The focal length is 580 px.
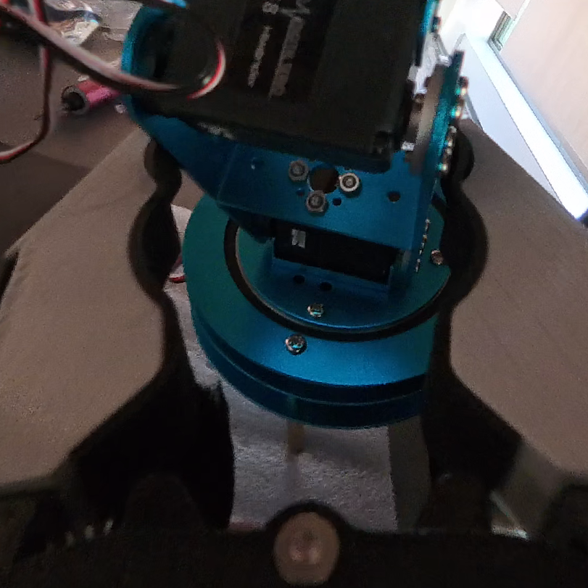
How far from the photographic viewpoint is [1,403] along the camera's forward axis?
7.4 centimetres

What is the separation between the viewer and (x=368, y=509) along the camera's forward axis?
241 millimetres

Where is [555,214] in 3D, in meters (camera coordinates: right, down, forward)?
(0.044, -0.015, 0.096)

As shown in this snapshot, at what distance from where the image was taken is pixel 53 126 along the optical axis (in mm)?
352

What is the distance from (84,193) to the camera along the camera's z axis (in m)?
0.103

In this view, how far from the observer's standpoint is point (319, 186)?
0.122 metres

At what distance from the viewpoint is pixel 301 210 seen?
12.3cm

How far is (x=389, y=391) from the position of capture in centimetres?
14.2

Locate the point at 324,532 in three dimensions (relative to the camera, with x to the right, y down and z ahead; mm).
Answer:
(3, 20, 59)

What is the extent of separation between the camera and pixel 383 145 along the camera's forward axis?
0.091m

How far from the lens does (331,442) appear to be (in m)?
0.256
